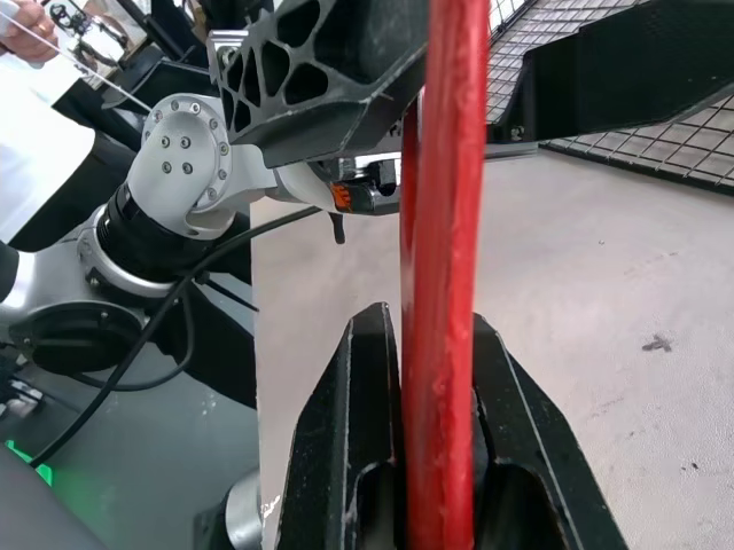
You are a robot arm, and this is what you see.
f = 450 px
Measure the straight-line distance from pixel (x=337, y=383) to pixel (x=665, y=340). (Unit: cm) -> approx. 15.0 centimeters
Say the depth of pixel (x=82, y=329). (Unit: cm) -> approx. 27.0 centimeters
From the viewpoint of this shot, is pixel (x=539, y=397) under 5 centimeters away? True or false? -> false
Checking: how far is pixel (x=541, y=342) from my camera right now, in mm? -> approx. 191 millimeters
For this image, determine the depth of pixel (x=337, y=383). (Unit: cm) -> approx. 7.0 centimeters
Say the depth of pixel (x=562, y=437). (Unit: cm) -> approx. 6.2 centimeters
